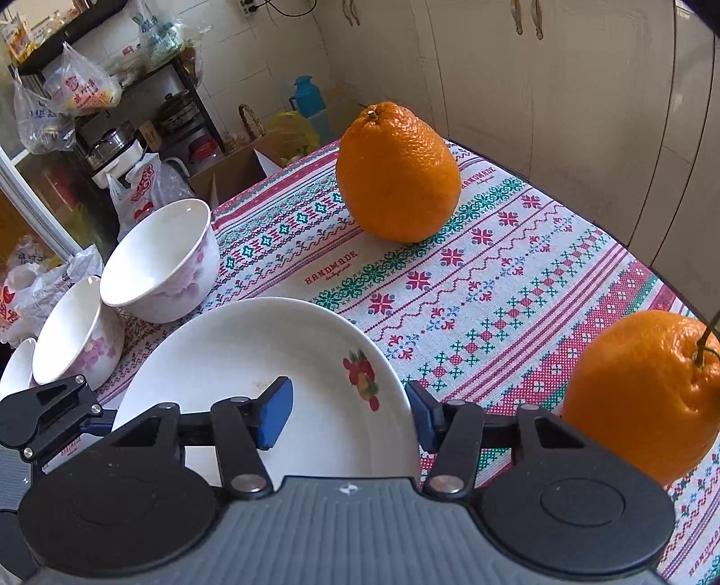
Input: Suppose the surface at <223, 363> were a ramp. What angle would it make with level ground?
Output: Around 32 degrees
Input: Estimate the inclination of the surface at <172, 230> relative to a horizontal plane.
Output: Around 49 degrees
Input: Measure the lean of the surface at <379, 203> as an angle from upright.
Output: Around 8 degrees
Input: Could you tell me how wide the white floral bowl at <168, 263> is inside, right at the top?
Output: Around 10.3 centimetres
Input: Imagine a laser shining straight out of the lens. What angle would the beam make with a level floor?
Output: Around 51 degrees
